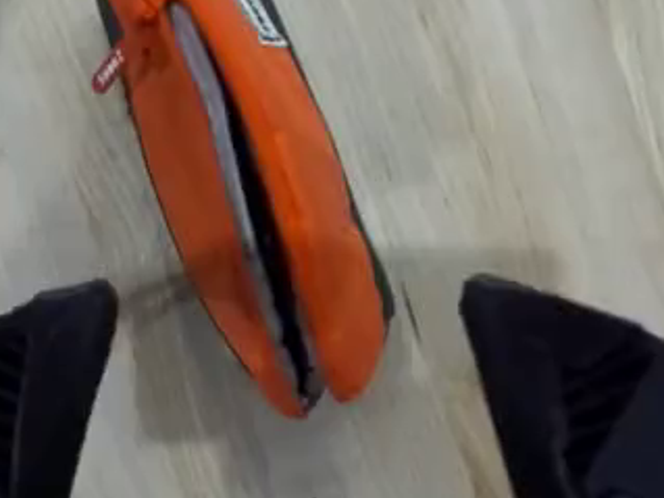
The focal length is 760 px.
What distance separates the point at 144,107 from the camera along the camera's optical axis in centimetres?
31.9

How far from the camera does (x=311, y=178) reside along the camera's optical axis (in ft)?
0.944

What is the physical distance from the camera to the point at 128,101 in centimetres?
34.0

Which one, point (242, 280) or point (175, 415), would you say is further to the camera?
point (175, 415)

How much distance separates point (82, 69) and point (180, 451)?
0.635ft

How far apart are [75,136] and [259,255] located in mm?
142

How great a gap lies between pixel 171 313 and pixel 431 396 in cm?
13.5

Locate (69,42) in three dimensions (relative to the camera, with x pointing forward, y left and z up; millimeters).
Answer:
(364, 128, 101)

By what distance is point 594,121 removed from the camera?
1.265 ft

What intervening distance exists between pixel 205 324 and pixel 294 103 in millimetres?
129

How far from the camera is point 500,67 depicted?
0.381 meters

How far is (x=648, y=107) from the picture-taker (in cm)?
38.7

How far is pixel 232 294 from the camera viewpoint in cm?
30.7

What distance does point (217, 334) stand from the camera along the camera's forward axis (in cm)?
37.3

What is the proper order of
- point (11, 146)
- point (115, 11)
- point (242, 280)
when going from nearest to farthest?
point (242, 280), point (115, 11), point (11, 146)

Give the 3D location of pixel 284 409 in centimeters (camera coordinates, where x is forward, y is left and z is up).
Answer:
(31.9, 2.0, -6.7)

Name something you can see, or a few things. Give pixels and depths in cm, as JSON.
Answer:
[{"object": "bag", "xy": [327, 351], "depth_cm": 28.9}]

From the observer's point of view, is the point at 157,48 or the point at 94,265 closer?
the point at 157,48
